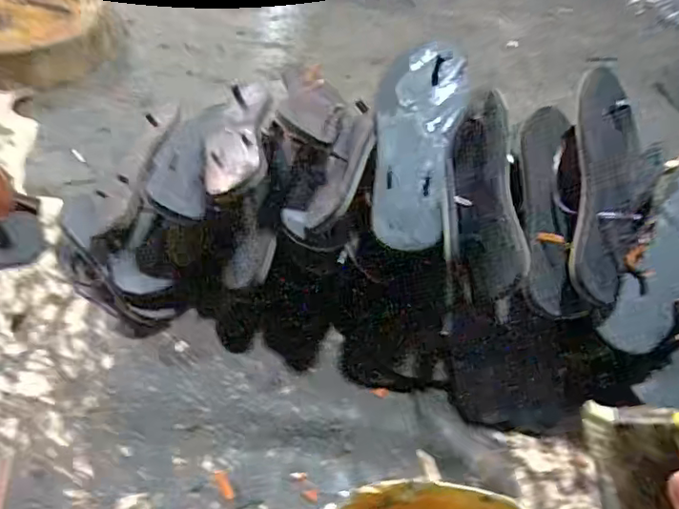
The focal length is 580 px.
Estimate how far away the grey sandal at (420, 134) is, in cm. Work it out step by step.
Edges: (437, 42), (393, 249)
Real size ≈ 22.3 cm
Size in the image = √((437 − 393)² + (249 − 42)²) = 212 px
Depth = focal length × real size ÷ size in the image = 580 × 22.3 ÷ 212 = 61.0 cm
